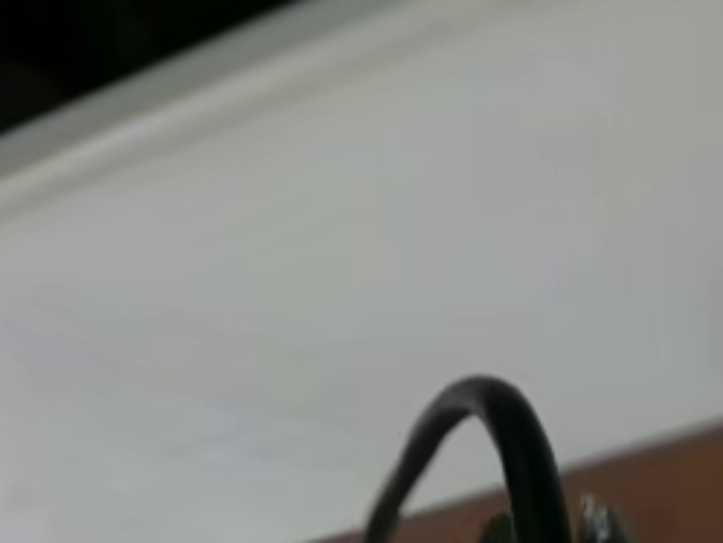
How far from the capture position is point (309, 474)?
0.709m

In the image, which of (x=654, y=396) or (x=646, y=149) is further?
(x=654, y=396)

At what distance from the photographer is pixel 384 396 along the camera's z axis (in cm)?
64.7

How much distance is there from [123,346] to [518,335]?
0.250 meters

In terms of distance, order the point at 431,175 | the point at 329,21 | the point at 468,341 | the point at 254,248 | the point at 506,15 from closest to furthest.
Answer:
the point at 506,15 → the point at 329,21 → the point at 431,175 → the point at 254,248 → the point at 468,341

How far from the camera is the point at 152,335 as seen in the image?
0.624 meters

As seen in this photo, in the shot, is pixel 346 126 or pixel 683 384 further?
pixel 683 384

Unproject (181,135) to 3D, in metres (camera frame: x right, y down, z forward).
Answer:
(-0.093, -0.073, 0.525)

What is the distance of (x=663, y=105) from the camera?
479mm

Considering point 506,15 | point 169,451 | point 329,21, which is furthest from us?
point 169,451

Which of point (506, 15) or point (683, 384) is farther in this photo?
point (683, 384)

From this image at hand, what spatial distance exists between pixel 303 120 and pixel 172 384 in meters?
0.232

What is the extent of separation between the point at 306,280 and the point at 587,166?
184 millimetres

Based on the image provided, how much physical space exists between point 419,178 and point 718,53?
0.173m

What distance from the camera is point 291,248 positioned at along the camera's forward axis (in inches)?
22.29

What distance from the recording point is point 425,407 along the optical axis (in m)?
0.650

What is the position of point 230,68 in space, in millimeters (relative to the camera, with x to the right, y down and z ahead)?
(-66, -107, 514)

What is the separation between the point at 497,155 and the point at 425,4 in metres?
0.092

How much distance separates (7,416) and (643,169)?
45.7 cm

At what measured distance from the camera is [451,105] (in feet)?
1.615

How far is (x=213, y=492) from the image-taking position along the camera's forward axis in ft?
2.403

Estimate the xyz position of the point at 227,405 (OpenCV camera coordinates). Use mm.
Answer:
(-87, 90, 664)

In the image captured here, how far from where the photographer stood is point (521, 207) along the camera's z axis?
0.531 m
